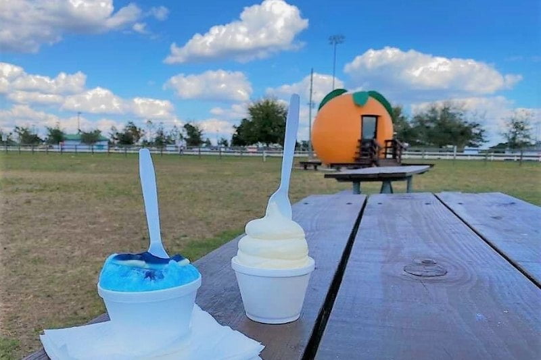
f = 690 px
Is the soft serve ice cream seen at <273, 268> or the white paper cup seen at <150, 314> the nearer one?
white paper cup
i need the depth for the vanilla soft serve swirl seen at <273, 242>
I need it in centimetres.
70.2
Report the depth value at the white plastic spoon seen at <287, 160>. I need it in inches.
27.9
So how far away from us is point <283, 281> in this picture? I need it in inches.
27.0
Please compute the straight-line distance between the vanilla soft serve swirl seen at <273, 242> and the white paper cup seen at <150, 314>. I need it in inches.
6.8
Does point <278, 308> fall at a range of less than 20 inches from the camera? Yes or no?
no
